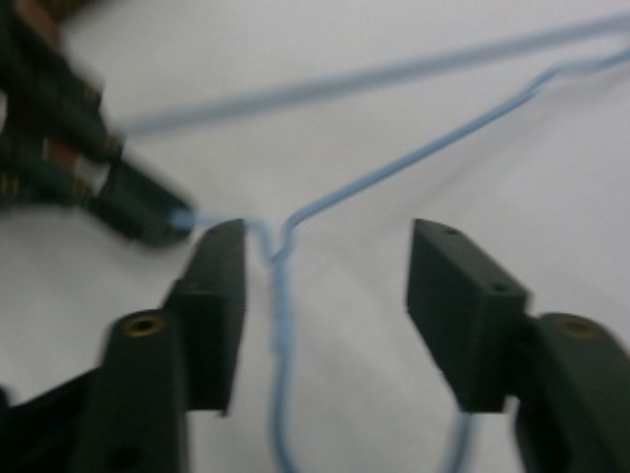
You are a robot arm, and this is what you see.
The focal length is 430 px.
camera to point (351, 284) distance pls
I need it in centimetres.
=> Somewhere near 19.1 cm.
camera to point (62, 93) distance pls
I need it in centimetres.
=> Somewhere near 16.3 cm.
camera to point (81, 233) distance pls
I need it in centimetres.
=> Somewhere near 21.6 cm.
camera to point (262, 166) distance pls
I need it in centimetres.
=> Somewhere near 22.1 cm.
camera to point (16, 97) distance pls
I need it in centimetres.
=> Somewhere near 15.1 cm.
